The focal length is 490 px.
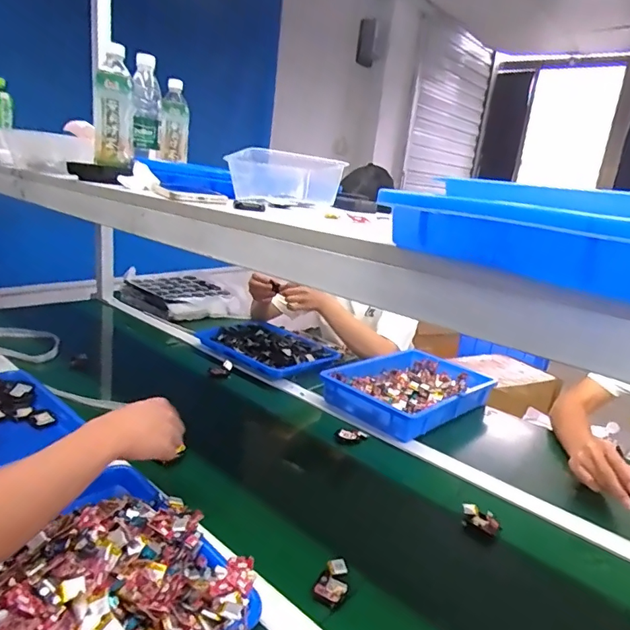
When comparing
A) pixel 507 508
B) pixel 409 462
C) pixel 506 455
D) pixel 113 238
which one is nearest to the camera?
pixel 507 508

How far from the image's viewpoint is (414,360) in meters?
1.214

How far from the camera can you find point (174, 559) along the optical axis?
50.8 centimetres

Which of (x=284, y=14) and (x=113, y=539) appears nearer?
(x=113, y=539)

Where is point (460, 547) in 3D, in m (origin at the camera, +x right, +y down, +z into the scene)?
(0.213, 0.339, 0.709)

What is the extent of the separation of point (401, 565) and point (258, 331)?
27.59 inches

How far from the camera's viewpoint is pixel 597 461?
0.757 meters

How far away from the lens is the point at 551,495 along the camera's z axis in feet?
2.707

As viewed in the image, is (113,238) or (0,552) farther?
(113,238)

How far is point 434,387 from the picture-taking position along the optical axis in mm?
1090

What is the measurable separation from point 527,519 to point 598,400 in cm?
41.0

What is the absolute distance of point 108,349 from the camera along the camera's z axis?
1.605 metres

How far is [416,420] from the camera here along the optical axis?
0.902m

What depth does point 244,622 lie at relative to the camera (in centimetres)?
47.9

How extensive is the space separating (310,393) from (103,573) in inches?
24.03

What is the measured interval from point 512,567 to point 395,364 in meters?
0.557

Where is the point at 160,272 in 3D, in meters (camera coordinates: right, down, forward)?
(-0.550, -0.152, 1.734)

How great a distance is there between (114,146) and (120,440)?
509 mm

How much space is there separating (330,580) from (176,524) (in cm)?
19.1

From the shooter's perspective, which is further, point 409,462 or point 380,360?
point 380,360

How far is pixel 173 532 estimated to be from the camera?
53.7 centimetres

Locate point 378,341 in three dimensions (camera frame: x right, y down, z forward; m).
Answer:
(0.156, 0.066, 1.192)

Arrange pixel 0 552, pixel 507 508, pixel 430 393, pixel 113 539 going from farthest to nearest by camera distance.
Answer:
1. pixel 430 393
2. pixel 507 508
3. pixel 113 539
4. pixel 0 552
